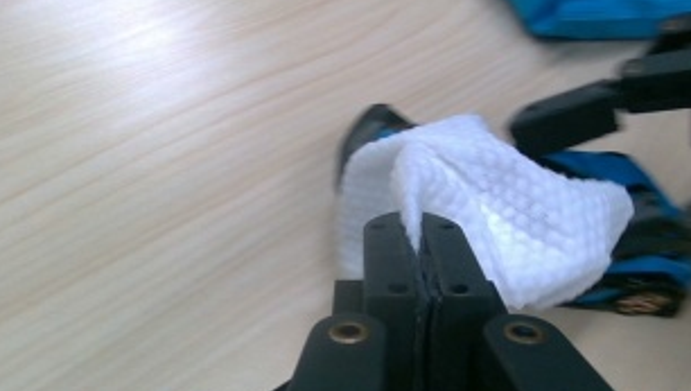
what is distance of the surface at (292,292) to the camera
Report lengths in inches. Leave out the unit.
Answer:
7.2
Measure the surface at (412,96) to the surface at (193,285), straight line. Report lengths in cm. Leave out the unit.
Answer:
14.4
